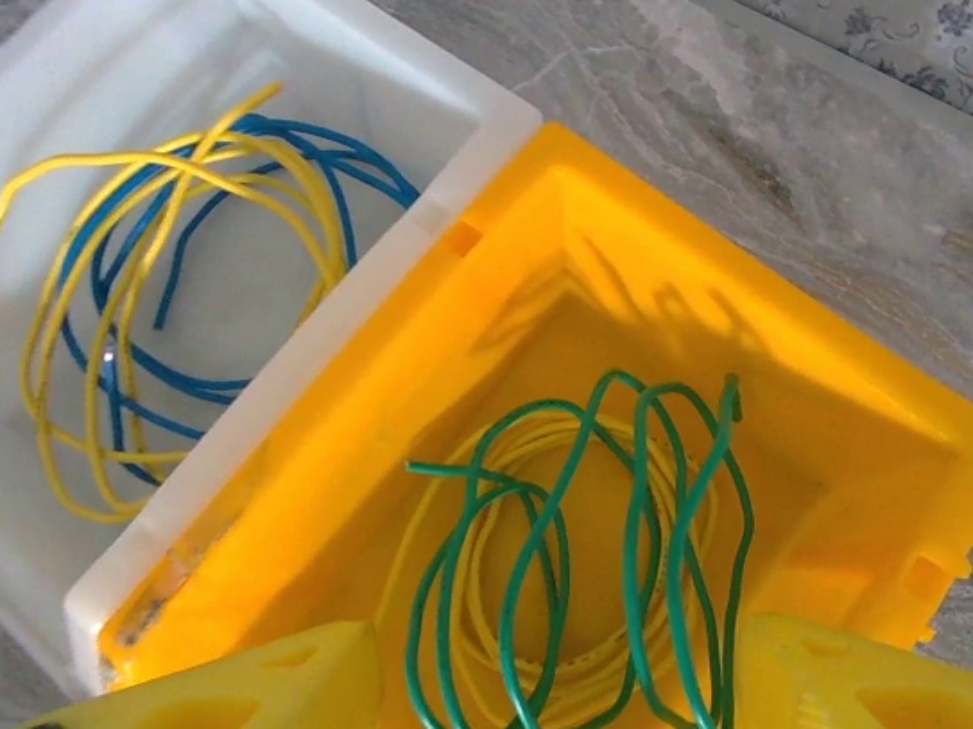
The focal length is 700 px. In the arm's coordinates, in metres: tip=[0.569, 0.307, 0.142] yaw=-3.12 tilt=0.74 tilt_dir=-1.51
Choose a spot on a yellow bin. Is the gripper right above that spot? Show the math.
Yellow bin: pixel (572, 276)
Where the gripper would land: (574, 625)
Offset right in the image: about 0.002 m
Offset up in the image: about 0.096 m
Image right, in the arm's axes = (cos(yaw), sin(yaw)) = (cos(-3.12), sin(-3.12)) = (-1.000, -0.022)
Image up, in the arm's axes = (-sin(yaw), cos(yaw)) = (0.022, -1.000)
Move = offset right * image right + offset up * image up = 0.002 * (-1.000, -0.022) + 0.096 * (0.022, -1.000) = (0.000, -0.096) m
Target = tip + move = (0.569, 0.307) + (0.000, -0.096) = (0.569, 0.211) m
Length of the move = sqrt(0.000^2 + (-0.096)^2) = 0.096 m
Lined up (within 0.02 m)? 0.096 >= 0.02, so no
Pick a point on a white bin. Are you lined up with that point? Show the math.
White bin: pixel (153, 43)
Where the gripper would land: (574, 625)
Offset right in the image: about -0.108 m
Offset up in the image: about 0.150 m
Image right, in the arm's axes = (cos(yaw), sin(yaw)) = (cos(-3.12), sin(-3.12)) = (-1.000, -0.022)
Image up, in the arm's axes = (-sin(yaw), cos(yaw)) = (0.022, -1.000)
Move = offset right * image right + offset up * image up = -0.108 * (-1.000, -0.022) + 0.150 * (0.022, -1.000) = (0.111, -0.148) m
Target = tip + move = (0.569, 0.307) + (0.111, -0.148) = (0.680, 0.159) m
Length of the move = sqrt(0.111^2 + (-0.148)^2) = 0.185 m
Lined up (within 0.02 m)? 0.185 >= 0.02, so no
